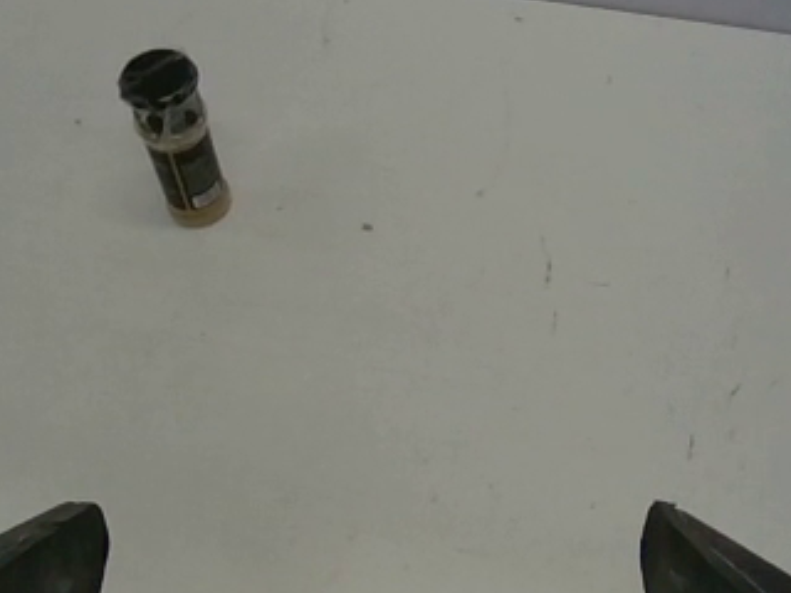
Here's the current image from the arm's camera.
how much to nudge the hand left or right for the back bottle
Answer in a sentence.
In the left-right direction, the back bottle is displaced from the claw by 12.3 centimetres to the left.
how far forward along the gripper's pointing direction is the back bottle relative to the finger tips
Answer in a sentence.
The axial distance from the jaws to the back bottle is 36.4 centimetres.
